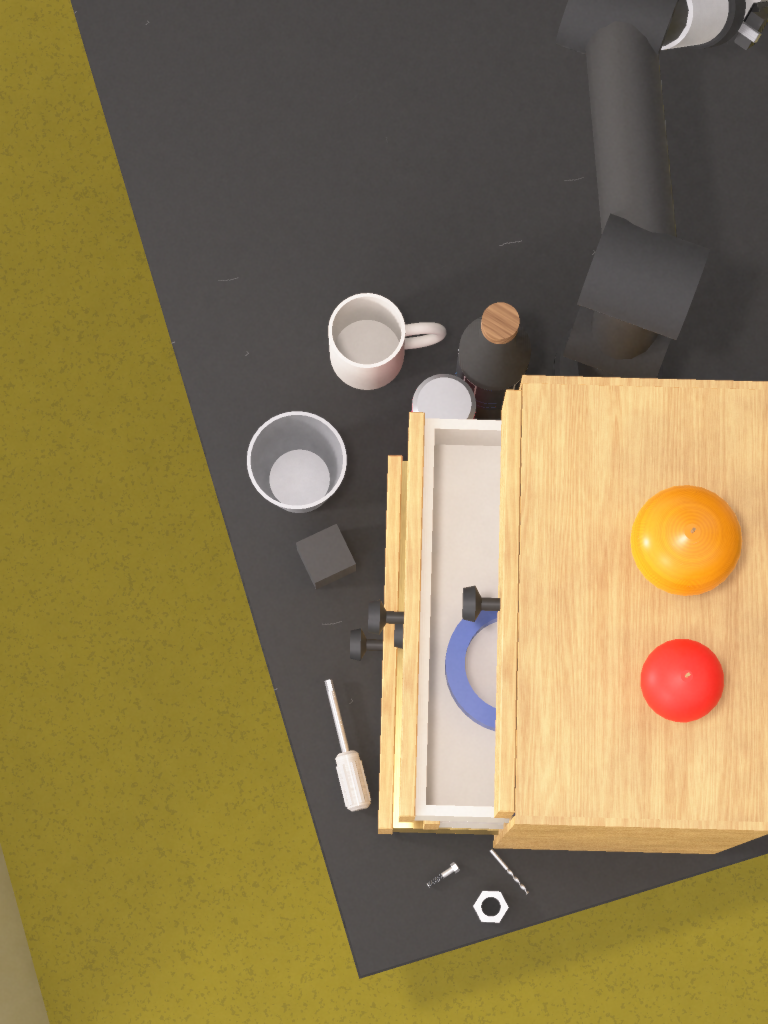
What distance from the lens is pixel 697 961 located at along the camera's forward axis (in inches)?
113.43

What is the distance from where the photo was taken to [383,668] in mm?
2129

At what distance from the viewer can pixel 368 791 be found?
2.180 m

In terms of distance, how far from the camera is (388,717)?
2.122 m

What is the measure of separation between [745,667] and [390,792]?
375 mm

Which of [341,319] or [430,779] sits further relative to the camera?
[341,319]

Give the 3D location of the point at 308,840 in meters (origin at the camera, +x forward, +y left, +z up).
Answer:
(2.904, 0.086, -0.373)

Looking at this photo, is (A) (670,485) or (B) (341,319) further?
(B) (341,319)

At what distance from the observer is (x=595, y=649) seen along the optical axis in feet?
6.127

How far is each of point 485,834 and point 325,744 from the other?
157 mm

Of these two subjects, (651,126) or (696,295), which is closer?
(651,126)

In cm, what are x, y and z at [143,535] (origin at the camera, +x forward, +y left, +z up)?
(296.7, 27.9, -2.7)

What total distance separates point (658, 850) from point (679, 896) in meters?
0.766

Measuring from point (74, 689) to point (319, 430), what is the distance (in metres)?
0.853

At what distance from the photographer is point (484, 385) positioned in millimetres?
2127

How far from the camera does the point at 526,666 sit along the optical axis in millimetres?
1865

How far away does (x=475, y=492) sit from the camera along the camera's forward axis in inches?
81.04
